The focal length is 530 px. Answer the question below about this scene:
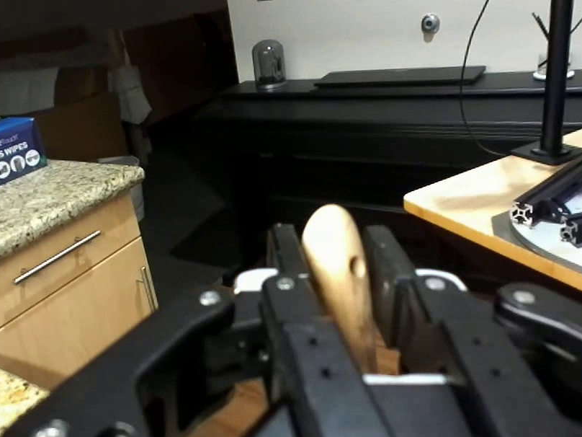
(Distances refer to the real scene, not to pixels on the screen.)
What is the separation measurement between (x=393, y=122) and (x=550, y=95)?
2.451 ft

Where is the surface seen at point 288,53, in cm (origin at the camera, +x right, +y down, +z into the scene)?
(-1.3, -63.4, 202.9)

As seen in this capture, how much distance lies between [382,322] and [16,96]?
3.433 m

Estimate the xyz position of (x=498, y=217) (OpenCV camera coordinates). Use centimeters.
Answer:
(26.1, -0.1, 70.0)

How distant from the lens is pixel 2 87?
10.236 ft

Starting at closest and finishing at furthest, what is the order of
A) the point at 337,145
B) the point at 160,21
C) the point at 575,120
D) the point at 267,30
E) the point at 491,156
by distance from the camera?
1. the point at 575,120
2. the point at 491,156
3. the point at 337,145
4. the point at 267,30
5. the point at 160,21

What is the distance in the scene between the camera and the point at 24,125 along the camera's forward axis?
3.633ft

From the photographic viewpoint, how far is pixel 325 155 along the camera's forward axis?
1.716 m

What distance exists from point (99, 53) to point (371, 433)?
4083mm

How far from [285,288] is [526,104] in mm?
1553

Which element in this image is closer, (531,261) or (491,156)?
(531,261)

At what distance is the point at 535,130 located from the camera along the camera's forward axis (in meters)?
1.385

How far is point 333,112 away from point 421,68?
0.390 metres

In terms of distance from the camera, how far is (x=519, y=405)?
0.288ft

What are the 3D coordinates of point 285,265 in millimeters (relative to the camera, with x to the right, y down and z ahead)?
(-2, 12, 141)

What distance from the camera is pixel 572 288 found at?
594mm

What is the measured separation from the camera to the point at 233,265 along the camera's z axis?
2.277 m

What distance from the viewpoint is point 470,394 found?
9.3cm

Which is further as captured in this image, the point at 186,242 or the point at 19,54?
the point at 19,54

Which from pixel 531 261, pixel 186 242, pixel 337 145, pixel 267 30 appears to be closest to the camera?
pixel 531 261

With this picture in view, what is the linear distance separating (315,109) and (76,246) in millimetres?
997

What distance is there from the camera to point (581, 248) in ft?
1.966

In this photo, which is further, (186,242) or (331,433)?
(186,242)
